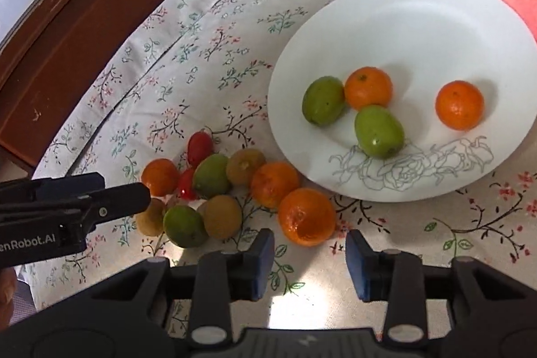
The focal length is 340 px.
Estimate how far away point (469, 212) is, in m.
0.173
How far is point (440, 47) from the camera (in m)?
0.223
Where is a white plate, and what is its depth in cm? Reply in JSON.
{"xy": [432, 32], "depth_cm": 23.2}
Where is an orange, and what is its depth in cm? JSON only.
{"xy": [307, 216], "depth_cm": 18.1}
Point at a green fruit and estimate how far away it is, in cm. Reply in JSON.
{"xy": [379, 133], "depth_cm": 18.8}
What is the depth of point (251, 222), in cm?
22.0
